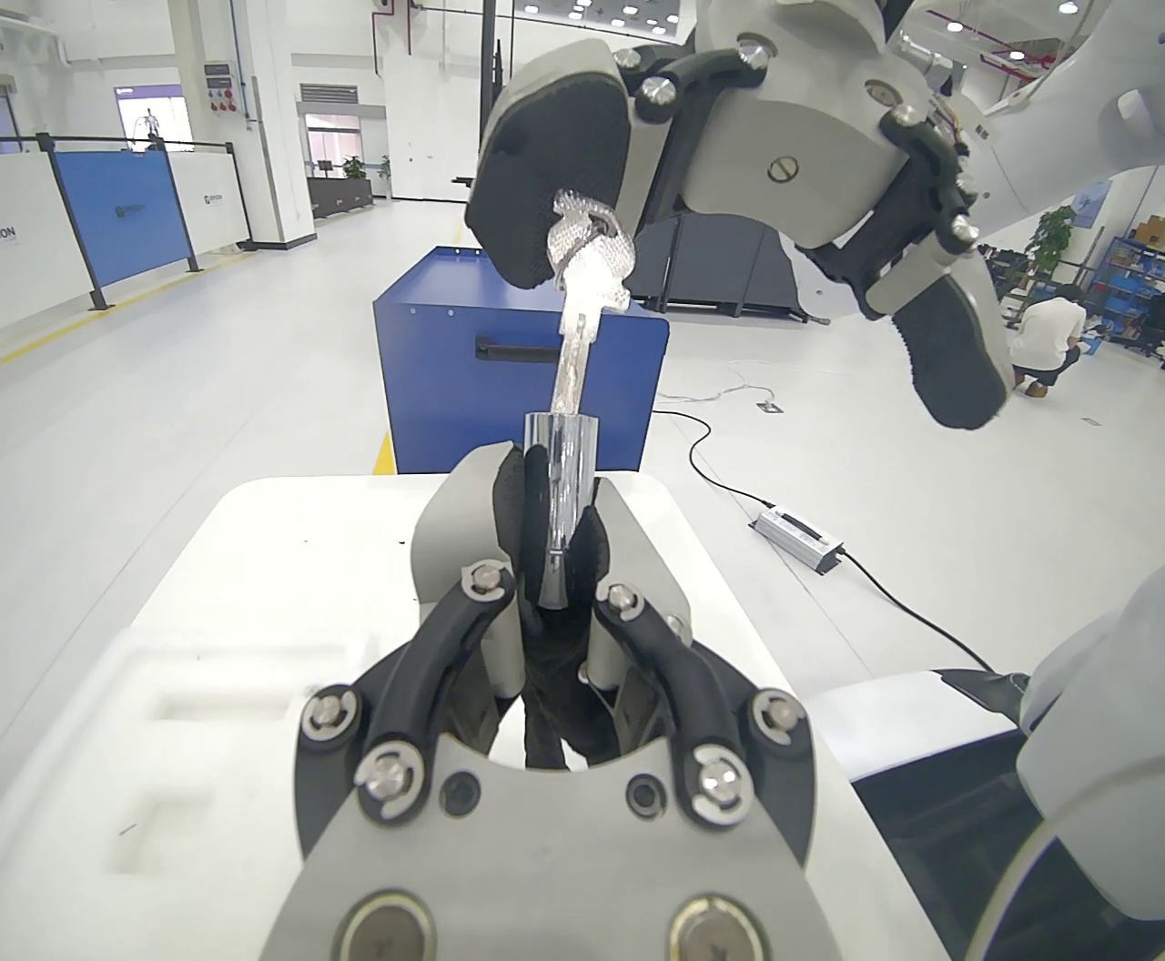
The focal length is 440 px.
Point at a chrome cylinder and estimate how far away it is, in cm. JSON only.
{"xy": [568, 439], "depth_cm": 10.8}
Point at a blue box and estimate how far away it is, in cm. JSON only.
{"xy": [467, 345], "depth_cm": 59.8}
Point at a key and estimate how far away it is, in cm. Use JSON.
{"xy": [588, 248], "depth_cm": 11.9}
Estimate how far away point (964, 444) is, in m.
2.327
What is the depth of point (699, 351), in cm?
325.1
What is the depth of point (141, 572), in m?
1.150
